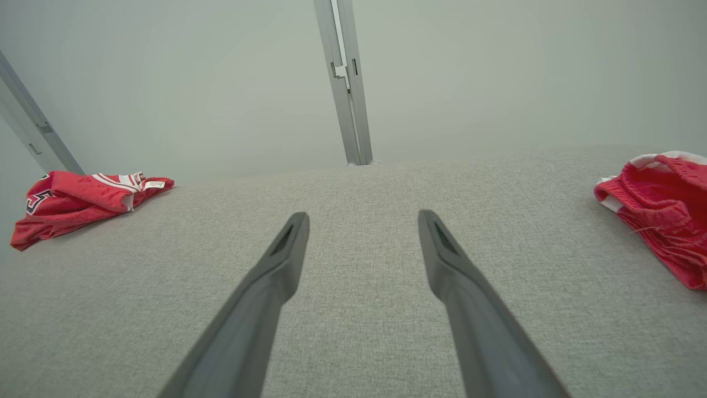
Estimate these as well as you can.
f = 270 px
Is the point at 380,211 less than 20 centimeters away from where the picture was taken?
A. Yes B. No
B. No
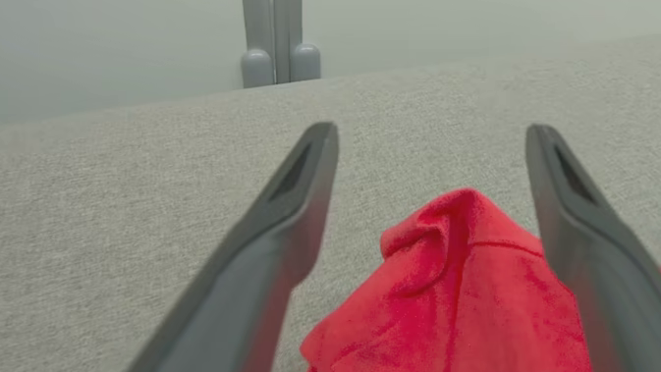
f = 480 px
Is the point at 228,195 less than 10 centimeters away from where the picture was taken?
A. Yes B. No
B. No
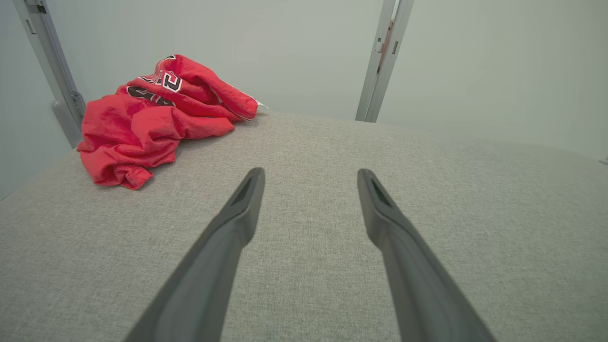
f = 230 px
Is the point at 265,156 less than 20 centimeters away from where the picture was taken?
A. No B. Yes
A. No
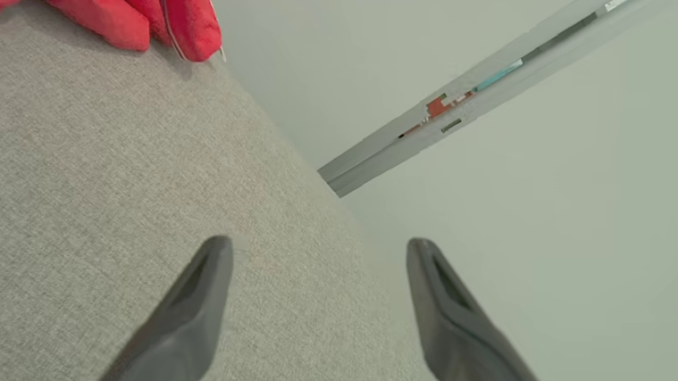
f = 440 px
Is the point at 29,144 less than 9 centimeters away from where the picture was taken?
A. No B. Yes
A. No
